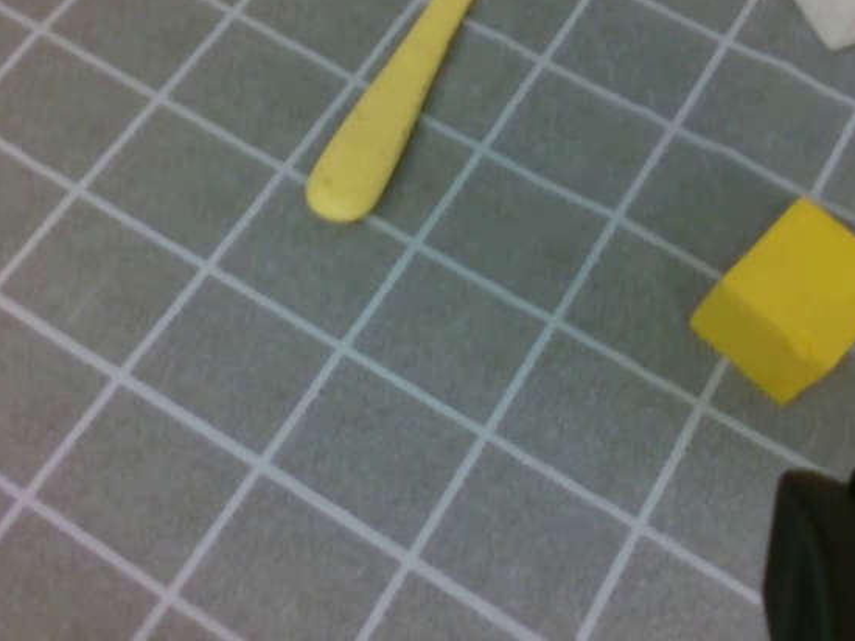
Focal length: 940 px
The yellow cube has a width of five centimetres.
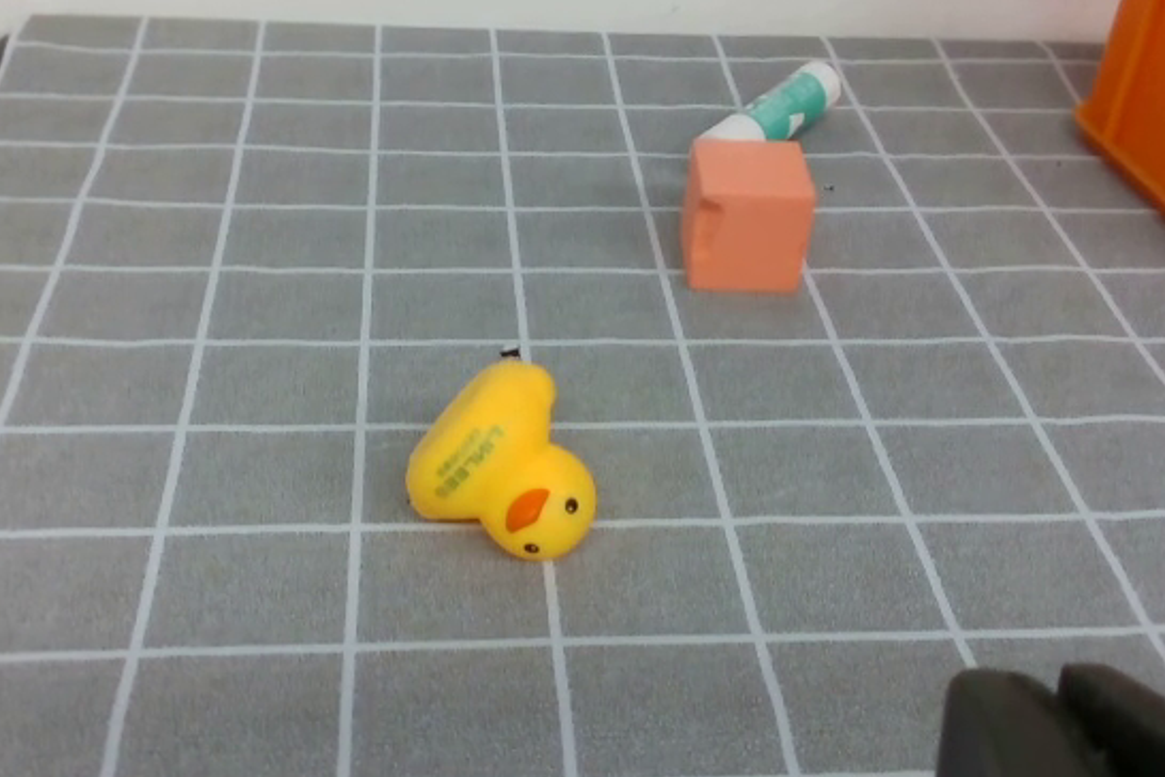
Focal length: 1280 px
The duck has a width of five centimetres.
